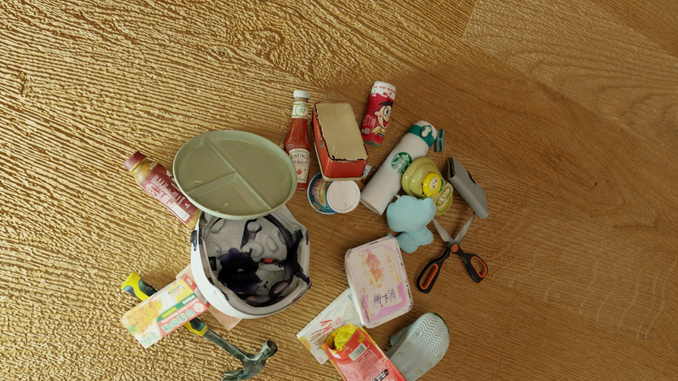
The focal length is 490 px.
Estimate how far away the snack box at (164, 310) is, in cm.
92.2
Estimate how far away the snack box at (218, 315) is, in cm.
99.0
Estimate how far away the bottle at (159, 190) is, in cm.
93.3
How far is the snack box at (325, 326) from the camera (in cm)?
107.1
